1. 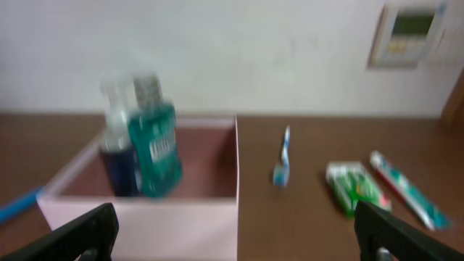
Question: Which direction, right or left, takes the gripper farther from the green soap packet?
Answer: left

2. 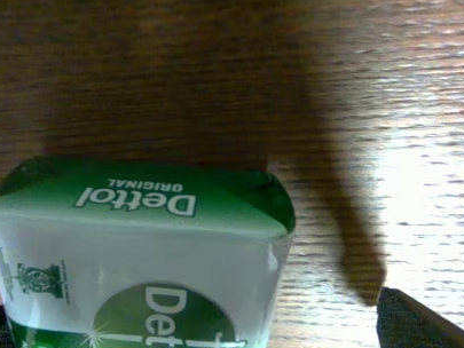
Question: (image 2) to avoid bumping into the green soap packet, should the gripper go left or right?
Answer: right

